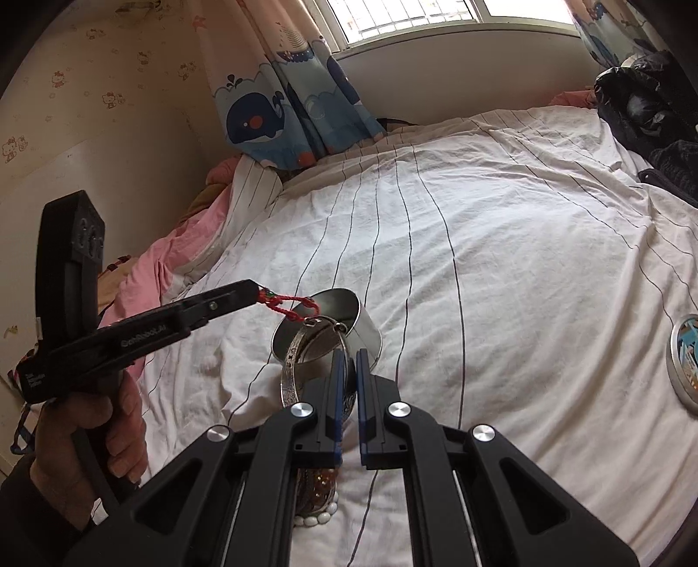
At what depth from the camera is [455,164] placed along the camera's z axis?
555 mm

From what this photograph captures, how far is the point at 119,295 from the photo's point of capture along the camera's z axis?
403 millimetres

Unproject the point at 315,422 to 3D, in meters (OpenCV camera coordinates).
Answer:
(-0.011, 0.041, 0.077)

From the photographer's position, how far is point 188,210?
79.6 cm

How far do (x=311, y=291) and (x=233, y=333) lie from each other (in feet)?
0.398

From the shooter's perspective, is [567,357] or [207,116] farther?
[207,116]

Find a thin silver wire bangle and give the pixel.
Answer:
(345, 345)

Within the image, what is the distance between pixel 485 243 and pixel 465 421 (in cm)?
20.9

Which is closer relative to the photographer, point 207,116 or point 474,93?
point 474,93

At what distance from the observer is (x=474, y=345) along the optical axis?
0.638ft

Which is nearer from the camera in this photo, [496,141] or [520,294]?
[520,294]

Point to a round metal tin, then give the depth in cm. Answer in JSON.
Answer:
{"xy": [368, 333], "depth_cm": 23.6}

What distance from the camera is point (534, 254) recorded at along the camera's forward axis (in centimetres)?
23.6

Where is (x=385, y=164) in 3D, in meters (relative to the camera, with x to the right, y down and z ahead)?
(0.097, -0.354, 0.675)

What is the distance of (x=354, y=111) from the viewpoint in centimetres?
77.7

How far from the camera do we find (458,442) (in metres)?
0.069

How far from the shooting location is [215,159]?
3.581ft

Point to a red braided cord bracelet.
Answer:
[288,305]

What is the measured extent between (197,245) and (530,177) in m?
0.773

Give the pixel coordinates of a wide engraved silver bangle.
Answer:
(290, 371)

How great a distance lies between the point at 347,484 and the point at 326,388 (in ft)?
0.415
